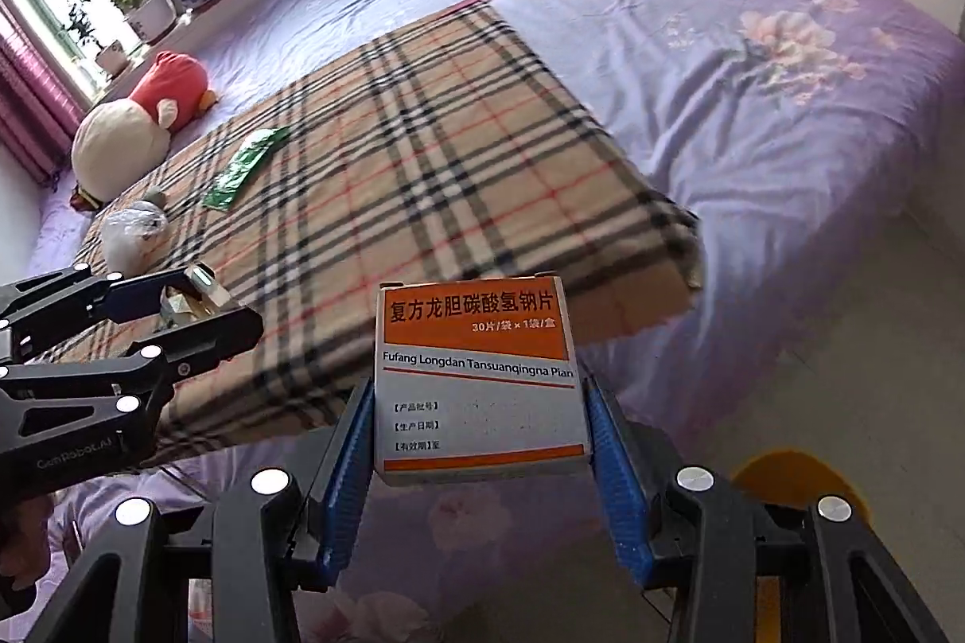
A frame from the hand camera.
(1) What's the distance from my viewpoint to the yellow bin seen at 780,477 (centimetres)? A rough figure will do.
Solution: About 47 cm from the camera.
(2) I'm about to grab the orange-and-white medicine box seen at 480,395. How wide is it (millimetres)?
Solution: About 49 mm, judging by the image.
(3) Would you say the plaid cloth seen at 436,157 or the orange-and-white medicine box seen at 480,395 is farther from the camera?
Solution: I'd go with the plaid cloth.
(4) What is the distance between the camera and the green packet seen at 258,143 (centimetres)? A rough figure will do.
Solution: Roughly 38 cm from the viewpoint.
